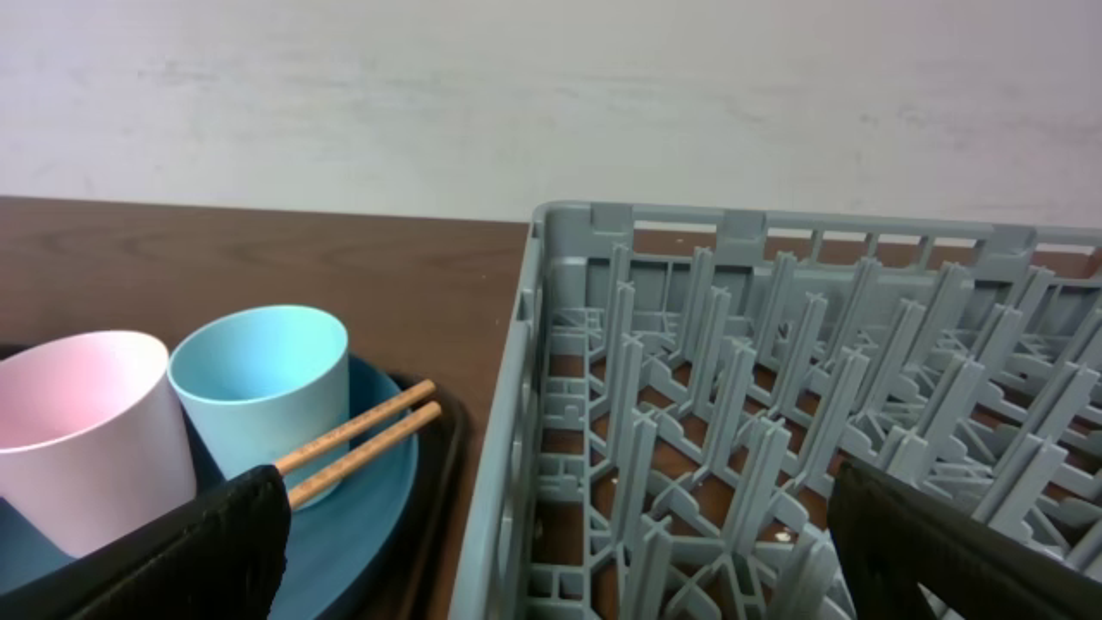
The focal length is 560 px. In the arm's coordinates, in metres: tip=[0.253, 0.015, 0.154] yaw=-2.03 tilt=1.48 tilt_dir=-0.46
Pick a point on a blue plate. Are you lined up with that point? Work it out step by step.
Blue plate: pixel (341, 527)
Where the gripper would land if lowered straight down: below the image
Gap right in the image ≈ -0.098 m
Gap up in the image ≈ 0.118 m
Image right, in the arm's axes = (cos(yaw), sin(yaw)) = (cos(-2.03), sin(-2.03)) = (-0.443, -0.896)
Image up, in the arm's axes = (-sin(yaw), cos(yaw)) = (0.896, -0.443)
Move = gap right × image right + gap up × image up = -0.098 × (-0.443, -0.896) + 0.118 × (0.896, -0.443) = (0.149, 0.036) m
New position = tip + move = (0.253, 0.015) + (0.149, 0.036) = (0.402, 0.051) m
Distance to move = √(0.149² + 0.036²) = 0.153 m
Lined up (within 0.02 m)? 0.153 ≥ 0.02, so no
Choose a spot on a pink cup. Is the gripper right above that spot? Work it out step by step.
Pink cup: pixel (97, 474)
Where the gripper would land if lowered straight down: below the image
Gap right in the image ≈ -0.175 m
Gap up in the image ≈ 0.091 m
Image right, in the arm's axes = (cos(yaw), sin(yaw)) = (cos(-2.03), sin(-2.03)) = (-0.443, -0.896)
Image up, in the arm's axes = (-sin(yaw), cos(yaw)) = (0.896, -0.443)
Move = gap right × image right + gap up × image up = -0.175 × (-0.443, -0.896) + 0.091 × (0.896, -0.443) = (0.159, 0.116) m
New position = tip + move = (0.253, 0.015) + (0.159, 0.116) = (0.412, 0.131) m
Distance to move = √(0.159² + 0.116²) = 0.197 m
Lined up (within 0.02 m)? 0.197 ≥ 0.02, so no
